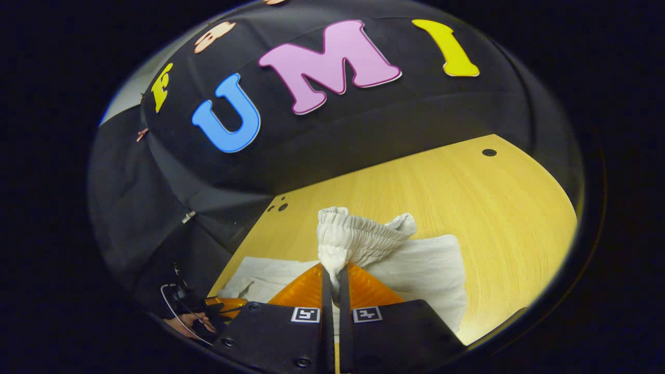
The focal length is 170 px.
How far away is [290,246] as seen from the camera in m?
0.438

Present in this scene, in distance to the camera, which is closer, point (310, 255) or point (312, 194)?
point (310, 255)

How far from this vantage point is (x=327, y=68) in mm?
338

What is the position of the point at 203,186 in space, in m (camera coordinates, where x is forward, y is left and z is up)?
(0.607, 0.609, 0.024)

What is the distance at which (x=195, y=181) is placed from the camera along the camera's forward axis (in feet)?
1.891

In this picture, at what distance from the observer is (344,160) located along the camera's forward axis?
59.5 cm

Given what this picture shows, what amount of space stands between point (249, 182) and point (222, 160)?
0.165 m

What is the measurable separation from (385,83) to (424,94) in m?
0.127

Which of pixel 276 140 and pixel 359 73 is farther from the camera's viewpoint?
pixel 276 140

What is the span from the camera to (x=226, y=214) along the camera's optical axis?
72.4cm

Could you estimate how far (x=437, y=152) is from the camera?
50.2 centimetres

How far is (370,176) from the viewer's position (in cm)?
58.1

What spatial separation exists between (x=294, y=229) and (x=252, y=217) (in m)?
0.406

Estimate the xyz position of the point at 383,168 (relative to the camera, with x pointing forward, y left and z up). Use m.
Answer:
(0.587, -0.185, 0.097)

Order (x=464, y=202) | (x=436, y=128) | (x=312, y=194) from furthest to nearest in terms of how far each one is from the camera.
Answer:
(x=312, y=194)
(x=436, y=128)
(x=464, y=202)

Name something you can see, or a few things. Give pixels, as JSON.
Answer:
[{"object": "elastic waist", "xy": [358, 234]}]

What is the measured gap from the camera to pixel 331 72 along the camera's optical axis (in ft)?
1.139

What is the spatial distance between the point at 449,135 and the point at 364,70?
1.258 feet
